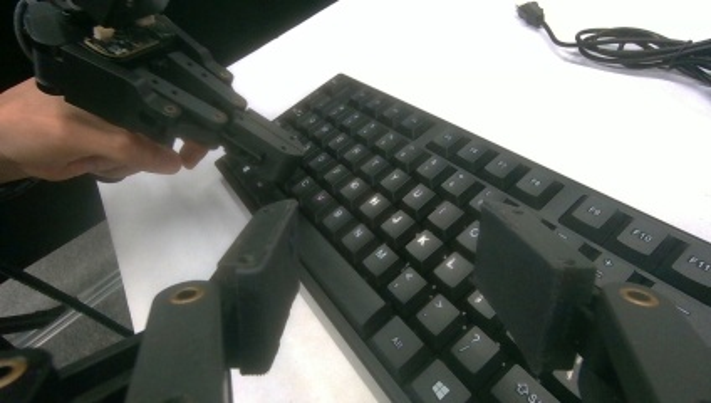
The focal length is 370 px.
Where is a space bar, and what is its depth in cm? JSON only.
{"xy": [361, 306], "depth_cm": 16.2}
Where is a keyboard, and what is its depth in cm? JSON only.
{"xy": [396, 180], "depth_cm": 20.2}
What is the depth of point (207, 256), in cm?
23.8
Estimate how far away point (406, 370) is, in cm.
13.9
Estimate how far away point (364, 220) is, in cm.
19.6
